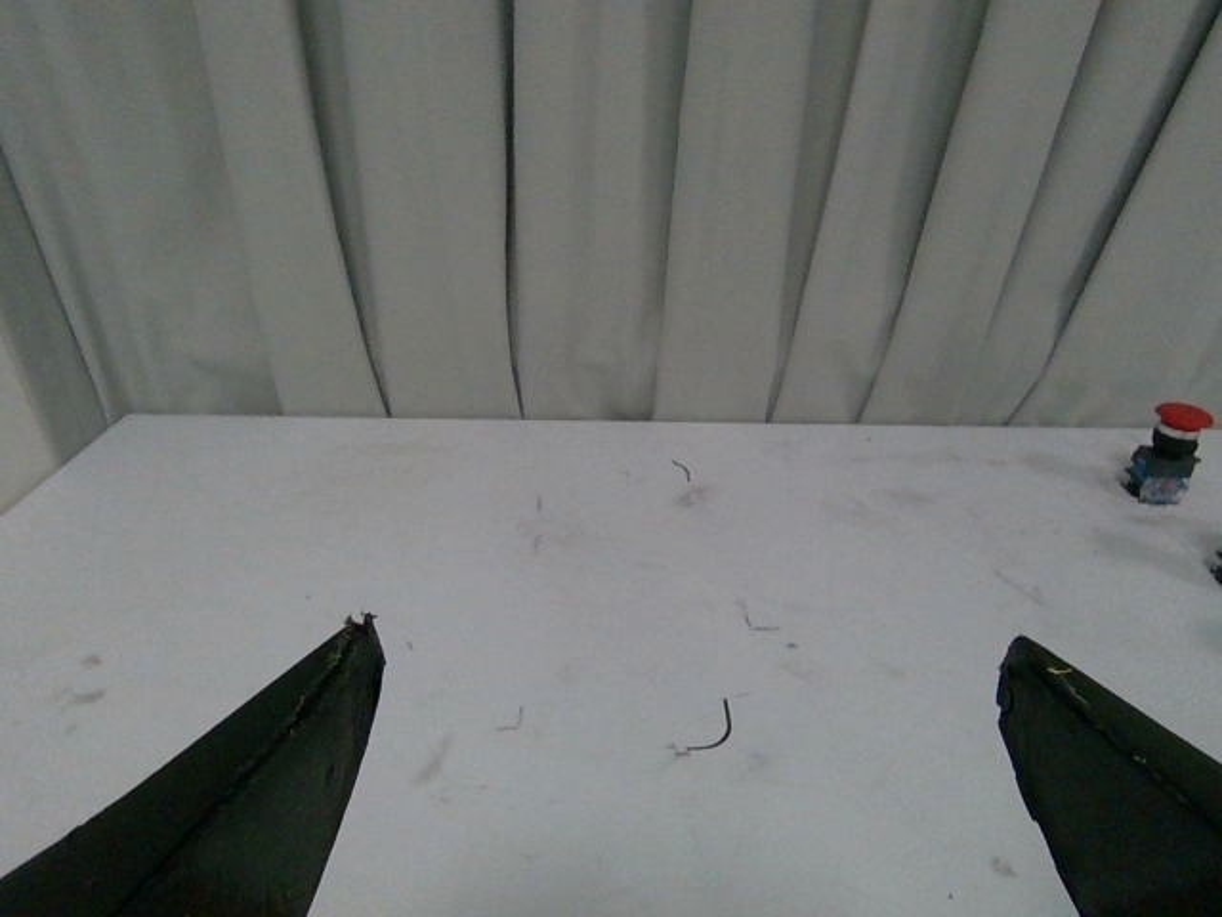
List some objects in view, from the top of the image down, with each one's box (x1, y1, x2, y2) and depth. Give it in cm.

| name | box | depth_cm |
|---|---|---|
| gray curtain | [0, 0, 1222, 504] | 57.9 |
| red emergency stop button | [1155, 403, 1214, 434] | 57.8 |

